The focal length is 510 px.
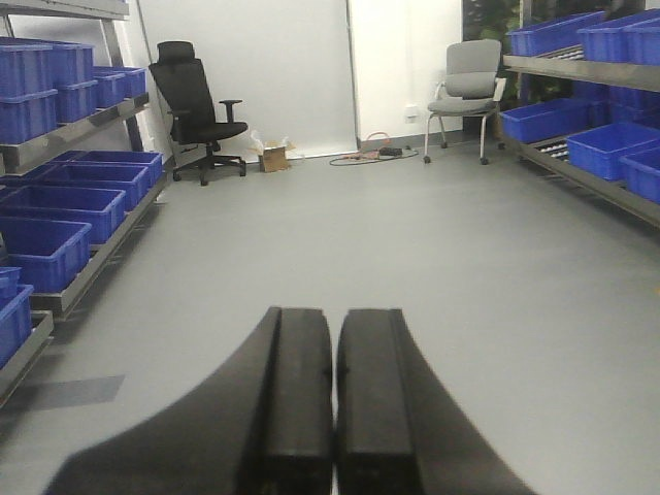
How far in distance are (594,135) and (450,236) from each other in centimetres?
96.6

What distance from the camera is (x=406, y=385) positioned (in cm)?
8.9

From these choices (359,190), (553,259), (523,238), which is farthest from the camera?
(359,190)

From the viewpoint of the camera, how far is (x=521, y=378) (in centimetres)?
150.2

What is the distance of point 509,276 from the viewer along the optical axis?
211.7cm

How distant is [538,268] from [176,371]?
150.2cm

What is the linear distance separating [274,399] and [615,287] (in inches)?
85.84

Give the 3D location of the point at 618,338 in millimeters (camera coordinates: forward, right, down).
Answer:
(1623, 955, 358)

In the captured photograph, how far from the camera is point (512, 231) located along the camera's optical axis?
256.7 centimetres

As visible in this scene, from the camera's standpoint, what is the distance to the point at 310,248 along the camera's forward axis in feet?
8.73

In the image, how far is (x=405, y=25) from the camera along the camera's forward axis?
14.024 feet

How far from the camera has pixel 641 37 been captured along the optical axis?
206.0 cm

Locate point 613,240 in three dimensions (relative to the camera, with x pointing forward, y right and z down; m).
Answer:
(2.328, 1.347, 0.069)

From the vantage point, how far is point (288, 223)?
305.5cm

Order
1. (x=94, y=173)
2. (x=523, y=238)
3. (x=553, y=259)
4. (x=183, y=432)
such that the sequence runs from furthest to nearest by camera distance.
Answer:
(x=94, y=173), (x=523, y=238), (x=553, y=259), (x=183, y=432)

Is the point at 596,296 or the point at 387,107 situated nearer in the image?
the point at 596,296

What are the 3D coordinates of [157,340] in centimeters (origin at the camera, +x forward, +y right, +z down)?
(195.9, -60.3, 44.0)

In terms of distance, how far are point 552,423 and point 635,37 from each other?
1.66 m

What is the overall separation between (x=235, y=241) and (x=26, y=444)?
1542 mm

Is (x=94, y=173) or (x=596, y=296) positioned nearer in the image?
(x=596, y=296)

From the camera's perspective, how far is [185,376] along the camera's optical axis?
1.71 metres

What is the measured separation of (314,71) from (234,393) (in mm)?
4566

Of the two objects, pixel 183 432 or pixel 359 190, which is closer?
pixel 183 432
